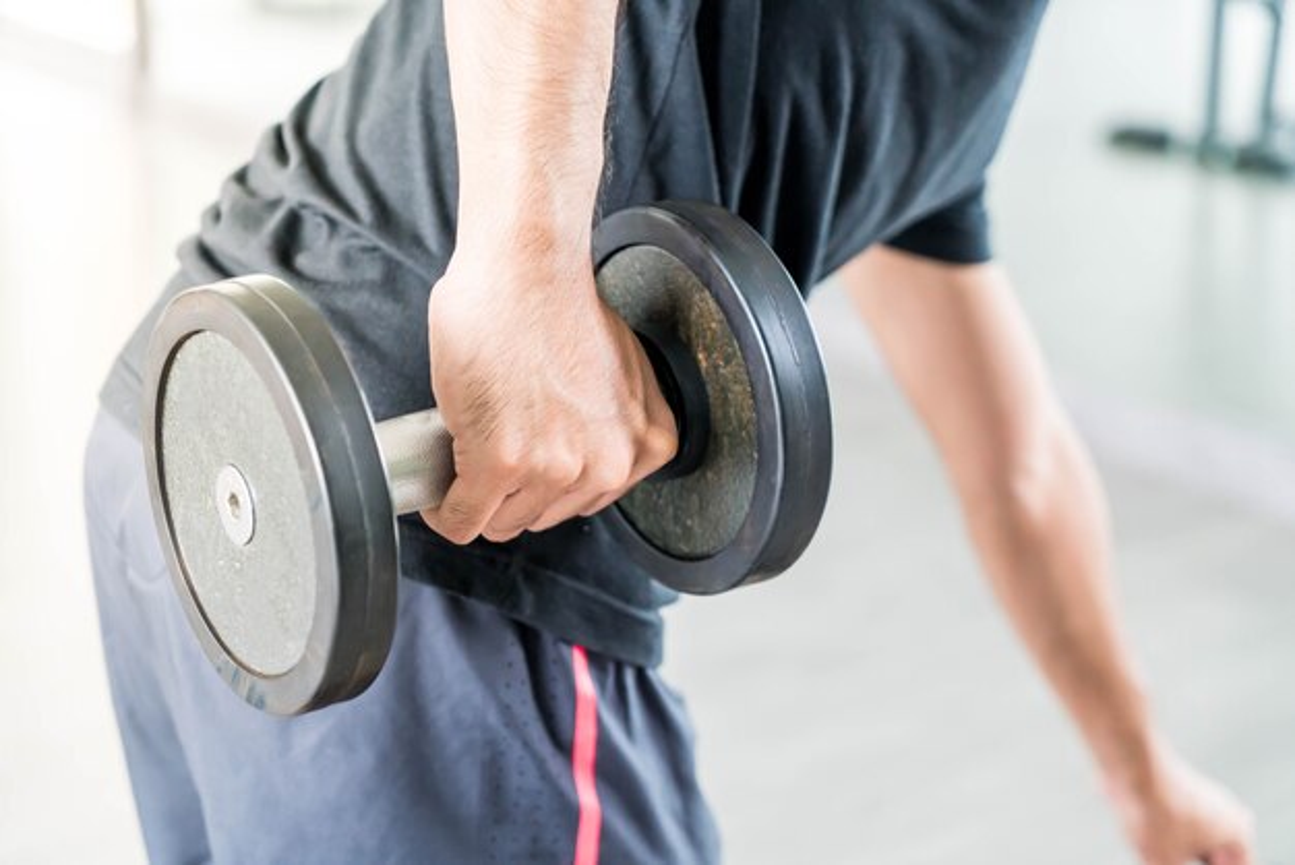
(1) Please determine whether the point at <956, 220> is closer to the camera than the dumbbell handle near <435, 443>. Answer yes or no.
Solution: No
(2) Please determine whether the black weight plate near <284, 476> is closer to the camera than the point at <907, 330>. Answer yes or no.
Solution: Yes
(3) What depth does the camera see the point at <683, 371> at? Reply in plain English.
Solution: The camera is separated from the point at <683, 371> by 120.7 cm.
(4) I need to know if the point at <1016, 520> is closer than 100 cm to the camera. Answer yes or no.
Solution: No
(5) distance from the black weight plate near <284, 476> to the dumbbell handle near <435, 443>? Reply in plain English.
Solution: The 3D distance between the black weight plate near <284, 476> and the dumbbell handle near <435, 443> comes to 7.0 cm.
